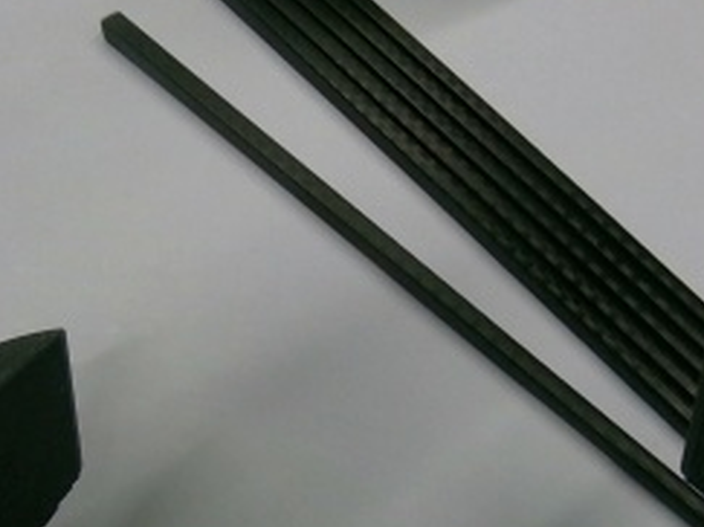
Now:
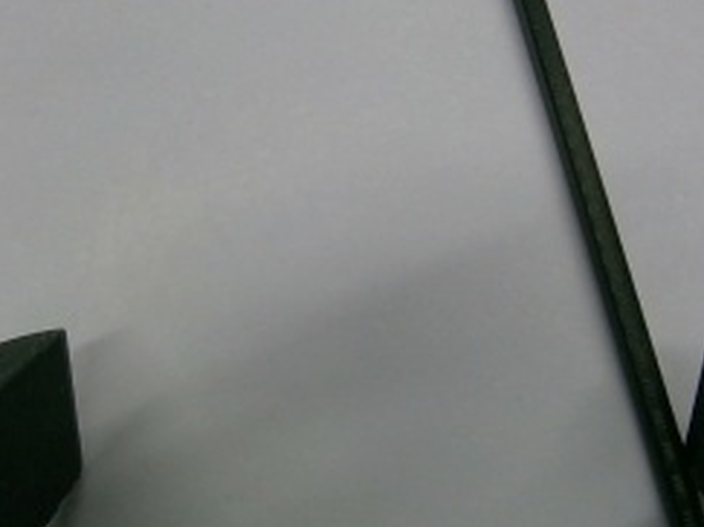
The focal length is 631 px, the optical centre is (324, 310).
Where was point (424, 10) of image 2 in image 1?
[48, 307]
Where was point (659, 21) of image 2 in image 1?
[300, 310]
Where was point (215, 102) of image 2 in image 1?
out of view
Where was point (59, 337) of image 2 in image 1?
on the gripper
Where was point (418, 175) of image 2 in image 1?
out of view
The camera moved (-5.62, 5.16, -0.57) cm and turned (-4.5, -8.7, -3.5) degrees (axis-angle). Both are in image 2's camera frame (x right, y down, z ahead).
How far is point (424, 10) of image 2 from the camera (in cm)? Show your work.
Match in image 1: (48, 307)
Lens distortion: small
With the camera's turn undone = (48, 307) rotated by (4.5, 8.7, 3.5) degrees = (157, 245)
Shift in x = 157 − 424 = -267 px
Pixels from centre = 157 − 324 = -167 px
Depth = (focal length × move right − pixels from centre × move ahead) ÷ shift = (631 × (-5.62) − (-167) × (-0.57)) ÷ (-267) = (-3546.22 − 95.19) ÷ (-267) = -3641.41 ÷ (-267) = 13.6 cm
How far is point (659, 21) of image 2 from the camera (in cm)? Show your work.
Match in image 1: (300, 310)
Lens distortion: small
With the camera's turn undone = (300, 310) rotated by (4.5, 8.7, 3.5) degrees = (398, 262)
Shift in x = 398 − 659 = -261 px
Pixels from centre = 398 − 324 = 74 px
Depth = (focal length × move right − pixels from centre × move ahead) ÷ shift = (631 × (-5.62) − 74 × (-0.57)) ÷ (-261) = (-3546.22 − (-42.18)) ÷ (-261) = -3504.04 ÷ (-261) = 13.4 cm
